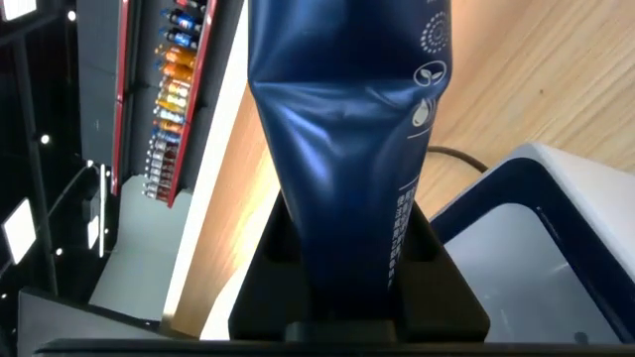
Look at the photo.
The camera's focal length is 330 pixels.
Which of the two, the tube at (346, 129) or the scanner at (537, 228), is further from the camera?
The scanner
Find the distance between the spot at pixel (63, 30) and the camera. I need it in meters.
Around 3.714 meters
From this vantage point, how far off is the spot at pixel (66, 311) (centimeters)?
Around 48.6 centimeters
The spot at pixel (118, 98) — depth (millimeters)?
Around 1890 millimeters
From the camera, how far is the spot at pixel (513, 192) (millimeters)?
Around 119 millimeters
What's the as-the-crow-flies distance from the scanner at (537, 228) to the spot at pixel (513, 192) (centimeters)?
Around 1.6 centimeters
